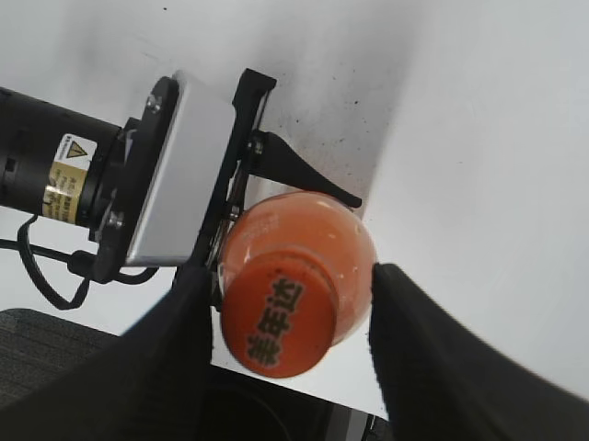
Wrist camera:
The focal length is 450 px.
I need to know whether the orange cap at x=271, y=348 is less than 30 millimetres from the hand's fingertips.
yes

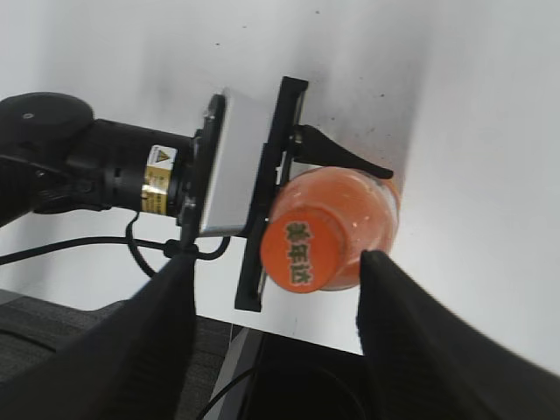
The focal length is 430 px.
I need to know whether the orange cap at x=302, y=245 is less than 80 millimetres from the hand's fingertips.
yes

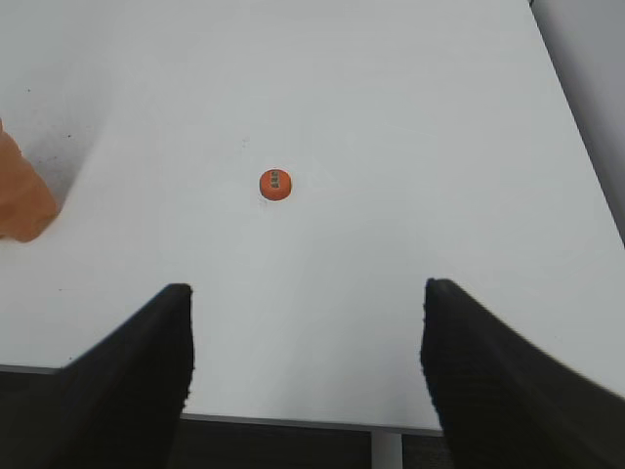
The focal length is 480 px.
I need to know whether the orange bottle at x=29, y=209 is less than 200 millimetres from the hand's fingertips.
no

